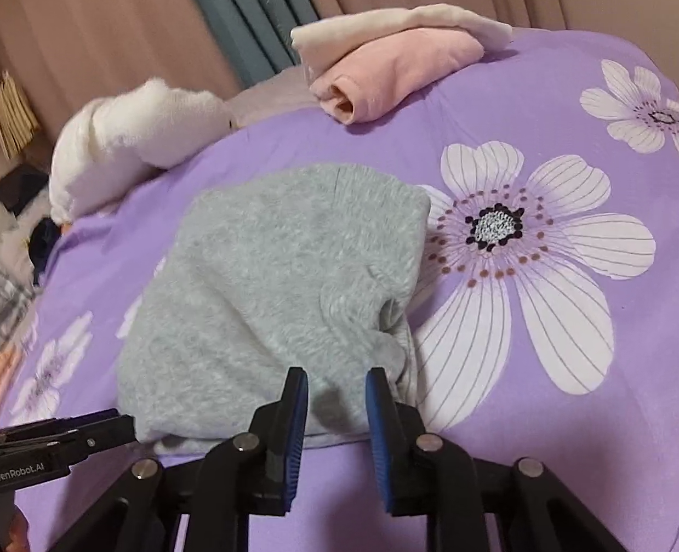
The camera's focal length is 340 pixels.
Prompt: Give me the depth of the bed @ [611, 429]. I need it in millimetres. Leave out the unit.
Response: 98

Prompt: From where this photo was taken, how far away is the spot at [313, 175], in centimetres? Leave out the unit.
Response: 24.0

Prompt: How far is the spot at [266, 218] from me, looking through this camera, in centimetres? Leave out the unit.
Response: 23.3

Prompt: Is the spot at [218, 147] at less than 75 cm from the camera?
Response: yes

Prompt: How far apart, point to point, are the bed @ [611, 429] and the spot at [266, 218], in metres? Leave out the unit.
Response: 0.241

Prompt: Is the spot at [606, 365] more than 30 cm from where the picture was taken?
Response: no

